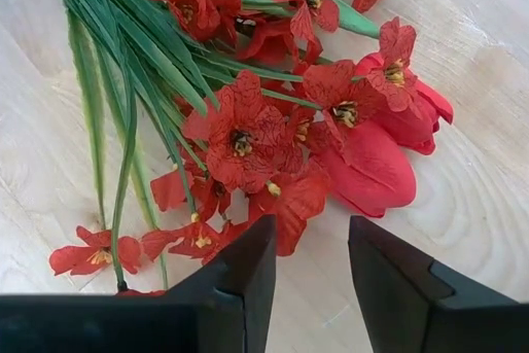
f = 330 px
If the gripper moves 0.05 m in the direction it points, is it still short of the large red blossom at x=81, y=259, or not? no
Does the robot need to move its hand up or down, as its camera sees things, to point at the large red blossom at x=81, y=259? down
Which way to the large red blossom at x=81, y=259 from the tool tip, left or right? left
